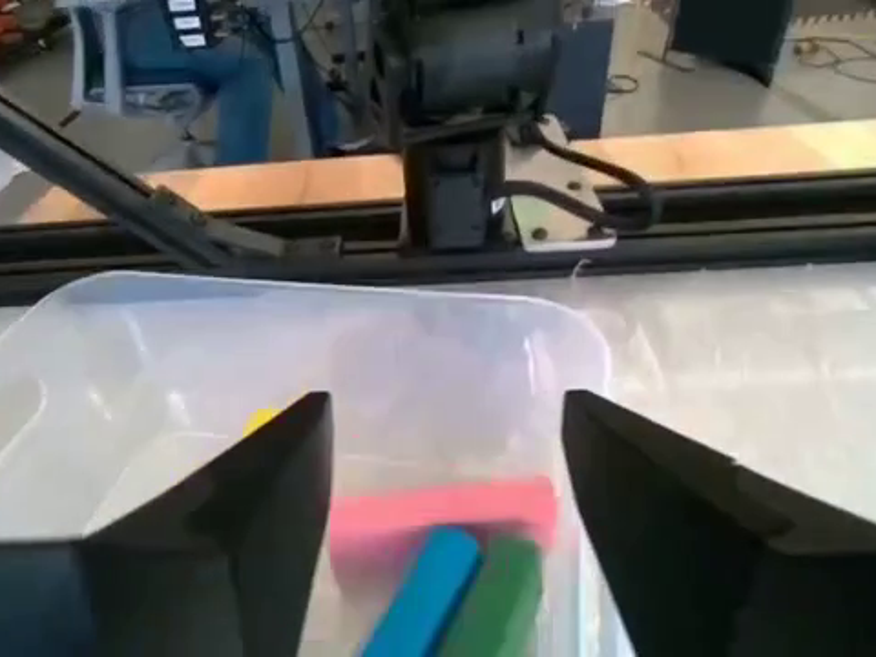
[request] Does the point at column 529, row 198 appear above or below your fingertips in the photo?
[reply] above
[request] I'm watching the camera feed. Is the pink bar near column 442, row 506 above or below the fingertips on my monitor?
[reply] below
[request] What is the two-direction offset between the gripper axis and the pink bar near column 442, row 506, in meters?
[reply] 0.006 to the right, 0.062 down
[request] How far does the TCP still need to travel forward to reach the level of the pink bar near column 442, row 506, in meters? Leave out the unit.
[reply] 0.060
